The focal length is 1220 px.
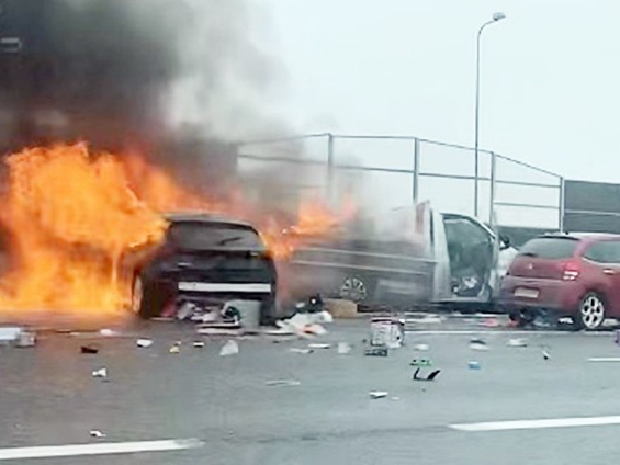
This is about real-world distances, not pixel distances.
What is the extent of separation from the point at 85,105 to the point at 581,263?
797 cm

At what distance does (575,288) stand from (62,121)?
810 cm

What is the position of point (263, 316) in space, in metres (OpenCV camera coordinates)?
(-0.57, 1.04, 15.12)

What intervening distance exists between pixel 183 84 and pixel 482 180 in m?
8.27

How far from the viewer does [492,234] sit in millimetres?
19768

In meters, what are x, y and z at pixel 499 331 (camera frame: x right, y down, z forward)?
(2.49, 1.30, 16.01)

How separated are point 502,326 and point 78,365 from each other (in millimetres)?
8272

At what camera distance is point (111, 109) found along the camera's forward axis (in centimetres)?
1911

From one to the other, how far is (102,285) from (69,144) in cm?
255

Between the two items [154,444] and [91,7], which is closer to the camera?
[154,444]

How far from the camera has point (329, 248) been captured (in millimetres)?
18908

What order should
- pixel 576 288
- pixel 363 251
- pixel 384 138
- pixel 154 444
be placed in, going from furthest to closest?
pixel 384 138
pixel 363 251
pixel 576 288
pixel 154 444

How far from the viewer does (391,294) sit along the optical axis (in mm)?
19070

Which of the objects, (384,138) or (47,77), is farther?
(384,138)

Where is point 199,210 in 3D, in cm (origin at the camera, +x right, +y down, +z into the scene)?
(-166, -34, 1829)

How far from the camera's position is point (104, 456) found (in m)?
6.29

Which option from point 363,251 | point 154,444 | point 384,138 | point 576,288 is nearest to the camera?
point 154,444

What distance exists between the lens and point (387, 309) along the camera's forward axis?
19070 millimetres

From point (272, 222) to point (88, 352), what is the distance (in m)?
8.10

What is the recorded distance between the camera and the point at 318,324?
15884 mm

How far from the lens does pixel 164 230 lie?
15232 millimetres

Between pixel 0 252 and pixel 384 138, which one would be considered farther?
pixel 384 138

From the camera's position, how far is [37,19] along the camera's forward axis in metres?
18.6
